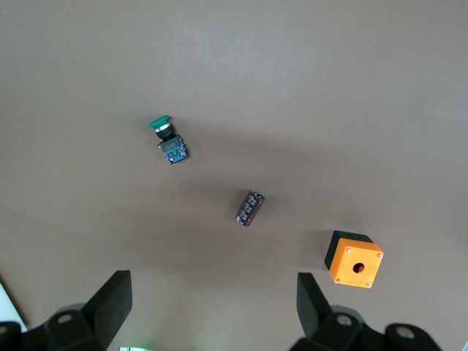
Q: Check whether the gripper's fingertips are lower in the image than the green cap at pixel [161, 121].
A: yes
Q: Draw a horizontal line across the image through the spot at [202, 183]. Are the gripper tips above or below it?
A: below
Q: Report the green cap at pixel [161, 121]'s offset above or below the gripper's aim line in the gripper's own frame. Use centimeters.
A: up by 11.6
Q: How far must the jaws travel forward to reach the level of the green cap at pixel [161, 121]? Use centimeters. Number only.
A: 32.2
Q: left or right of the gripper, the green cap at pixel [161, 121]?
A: left
